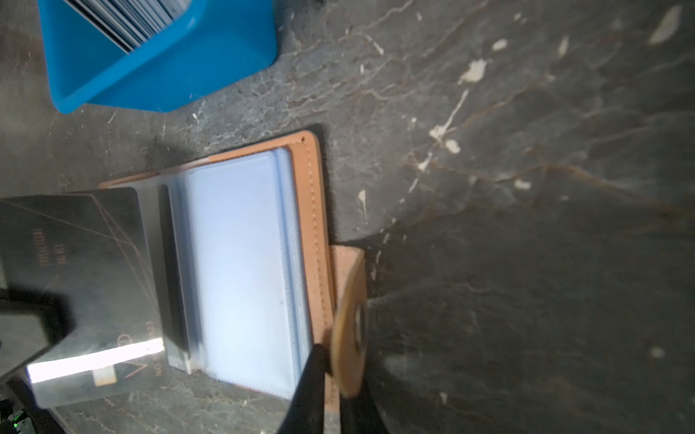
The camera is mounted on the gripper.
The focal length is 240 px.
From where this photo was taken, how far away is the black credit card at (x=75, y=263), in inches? 4.1 inches
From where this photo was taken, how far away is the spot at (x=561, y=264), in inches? 2.6 inches
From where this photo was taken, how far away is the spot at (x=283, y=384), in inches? 4.0 inches
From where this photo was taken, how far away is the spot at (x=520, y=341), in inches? 2.8 inches
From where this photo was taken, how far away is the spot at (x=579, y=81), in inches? 2.4 inches
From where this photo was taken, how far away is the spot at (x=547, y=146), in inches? 2.6 inches
